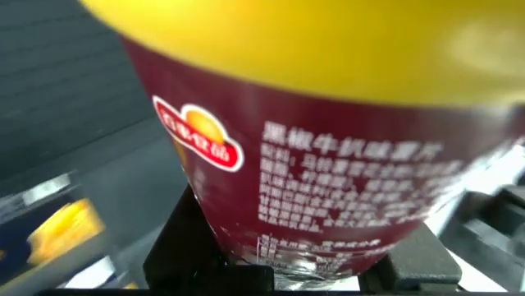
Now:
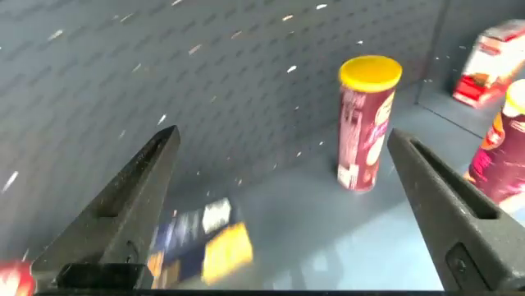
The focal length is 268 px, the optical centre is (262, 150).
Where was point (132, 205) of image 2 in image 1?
on the gripper
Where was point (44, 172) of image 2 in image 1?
out of view
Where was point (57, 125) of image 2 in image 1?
out of view
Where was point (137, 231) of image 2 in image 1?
on the gripper
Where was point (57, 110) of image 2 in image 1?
out of view
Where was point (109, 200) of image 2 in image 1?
on the gripper
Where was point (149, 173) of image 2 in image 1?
on the gripper
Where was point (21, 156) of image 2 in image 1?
out of view
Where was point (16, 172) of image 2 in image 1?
out of view
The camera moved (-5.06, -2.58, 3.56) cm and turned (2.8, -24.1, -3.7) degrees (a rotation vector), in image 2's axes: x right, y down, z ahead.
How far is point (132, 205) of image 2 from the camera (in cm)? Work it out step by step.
Match in image 1: it moves with the camera, so can't triangulate
Depth ~ 7.8 cm
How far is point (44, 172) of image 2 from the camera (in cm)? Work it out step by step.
Match in image 1: out of view, so can't triangulate
Depth ~ 27.5 cm
